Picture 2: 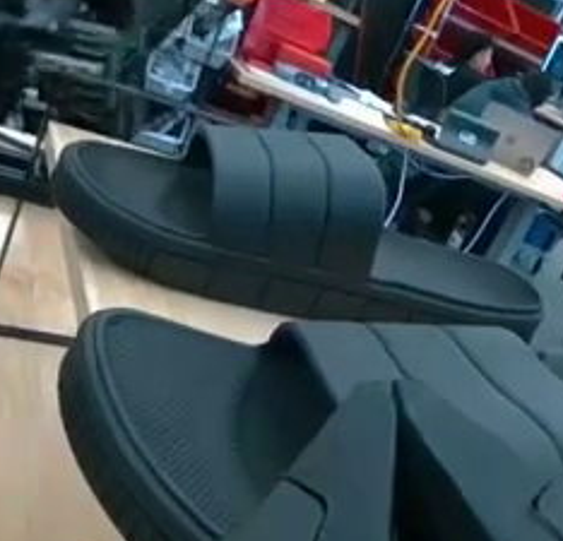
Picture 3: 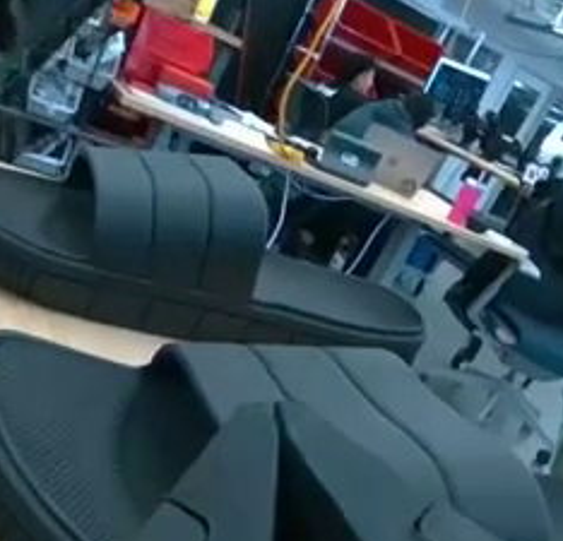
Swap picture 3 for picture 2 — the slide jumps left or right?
Right.

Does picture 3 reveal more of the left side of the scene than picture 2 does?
No.

